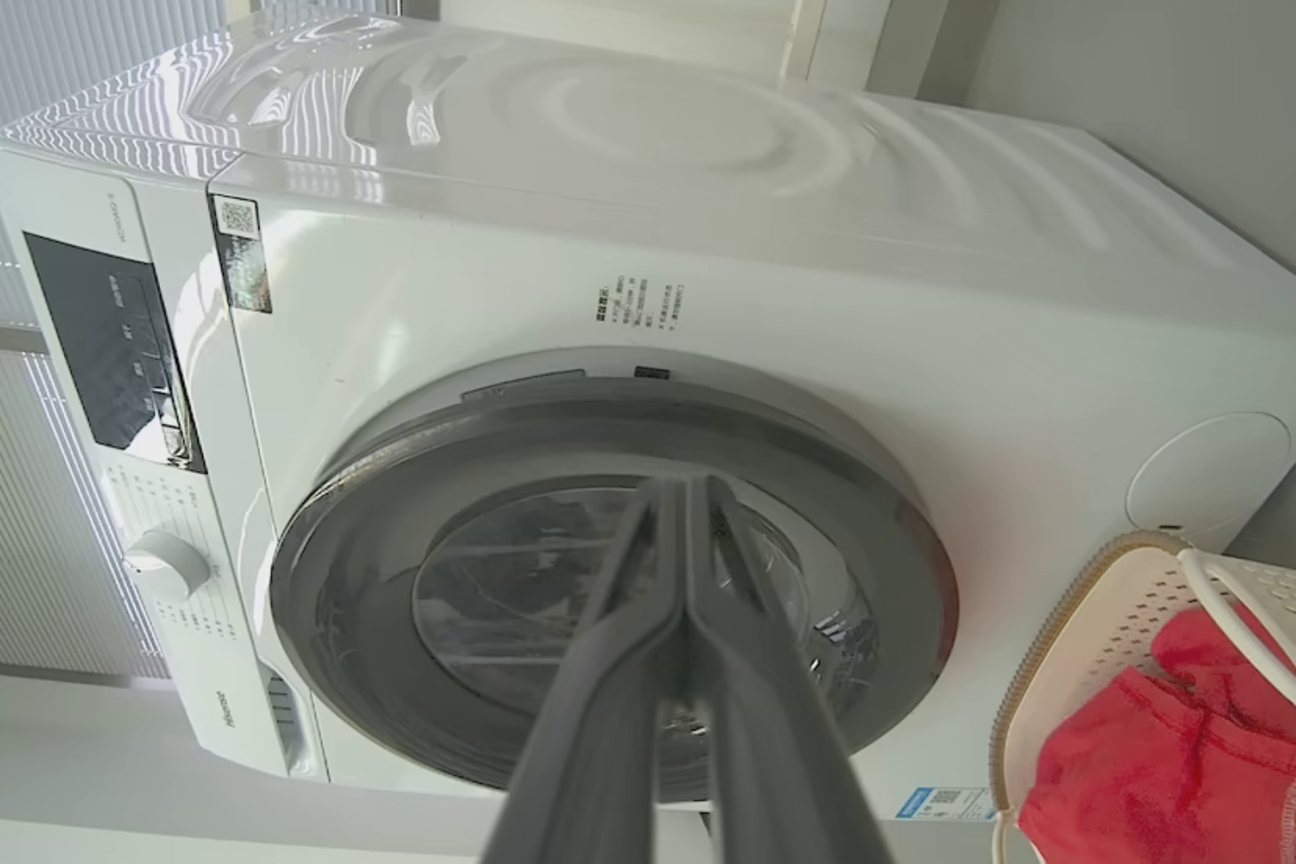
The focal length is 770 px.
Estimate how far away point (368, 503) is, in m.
0.46
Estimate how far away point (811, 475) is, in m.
0.44
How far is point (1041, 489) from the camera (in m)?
0.49
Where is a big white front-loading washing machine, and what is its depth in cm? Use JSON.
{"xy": [462, 274], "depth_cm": 42.0}
